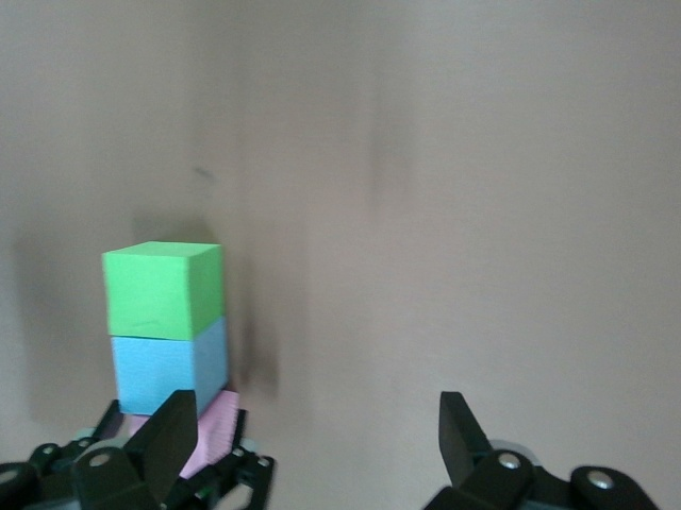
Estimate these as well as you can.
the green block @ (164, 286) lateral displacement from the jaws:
11.2 cm to the left
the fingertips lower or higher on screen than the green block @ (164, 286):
lower
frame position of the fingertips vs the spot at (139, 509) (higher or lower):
higher
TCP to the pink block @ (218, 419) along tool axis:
14.9 cm
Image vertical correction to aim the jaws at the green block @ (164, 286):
up
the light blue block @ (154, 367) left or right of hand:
left
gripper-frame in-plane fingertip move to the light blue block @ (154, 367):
12.5 cm to the left, 2.6 cm down
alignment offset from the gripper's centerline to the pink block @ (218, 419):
8.7 cm to the left, 7.5 cm down
